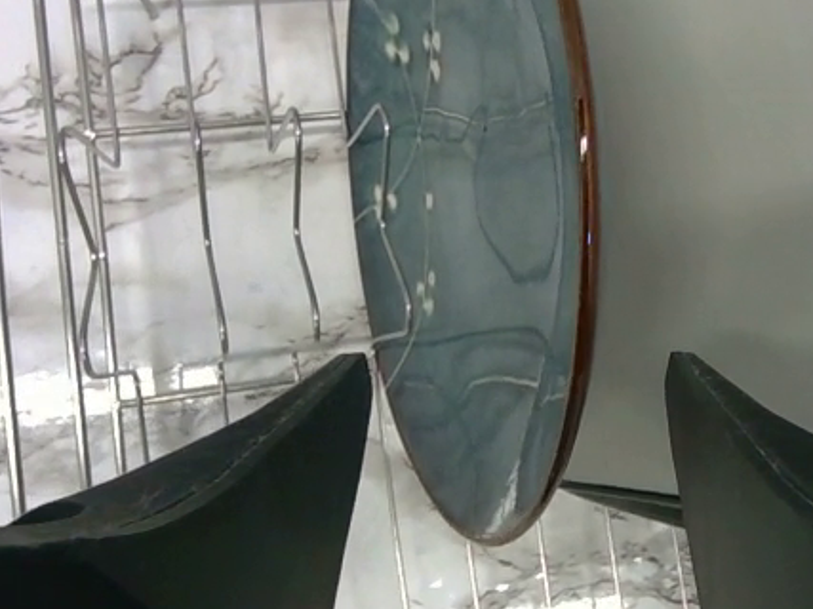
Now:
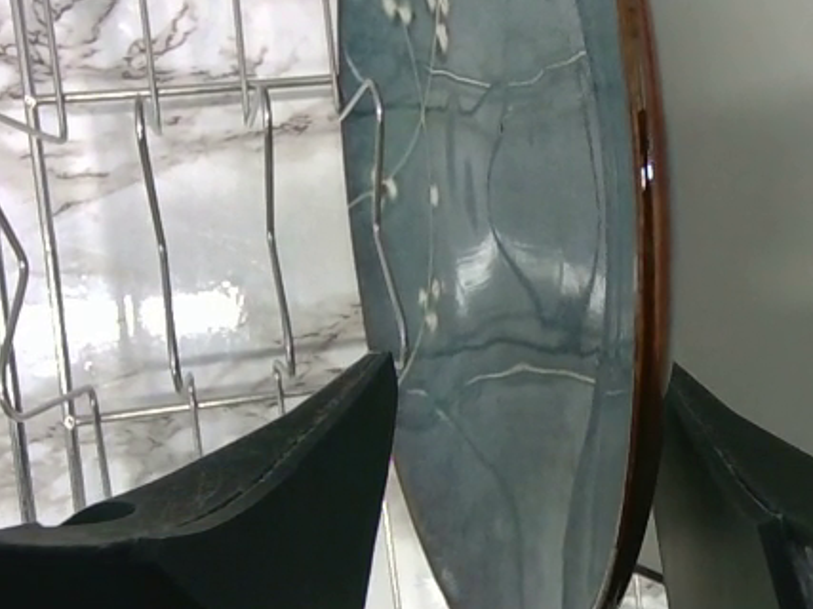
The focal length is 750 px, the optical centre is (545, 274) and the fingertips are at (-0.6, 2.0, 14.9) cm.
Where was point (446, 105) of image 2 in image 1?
[437, 133]
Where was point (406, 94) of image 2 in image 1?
[405, 120]
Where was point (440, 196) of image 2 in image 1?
[434, 202]
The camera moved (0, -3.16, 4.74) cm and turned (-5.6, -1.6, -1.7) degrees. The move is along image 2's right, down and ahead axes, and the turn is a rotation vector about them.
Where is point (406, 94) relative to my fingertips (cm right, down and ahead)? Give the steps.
In image 1: (405, 120)
Lens distortion: small
Corrected for the turn = (405, 120) rotated by (5.6, 1.6, 1.7) degrees = (429, 39)
Shift in y = 39 − 94 = -55 px
Pixels from centre = 39 − 274 = -235 px
Depth = (focal length × move down − pixels from centre × move ahead) ÷ shift = (750 × (-3.16) − (-235) × 4.74) ÷ (-55) = (-2370 − (-1113.9)) ÷ (-55) = -1256.1 ÷ (-55) = 22.8 cm
Right of the camera = (x − centre x) × depth ÷ focal length = (406 − 545) × 22.8 ÷ 750 = -4.2 cm
Down from the camera = (y − centre y) × depth ÷ focal length = (94 − 274) × 22.8 ÷ 750 = -5.5 cm
From the fingertips = (right, down, depth) − fingertips = (-4.2, -5.5, 22.8) − (-0.6, 2.0, 14.9) = (-3.6, -7.5, 7.9) cm
Between the fingers? no
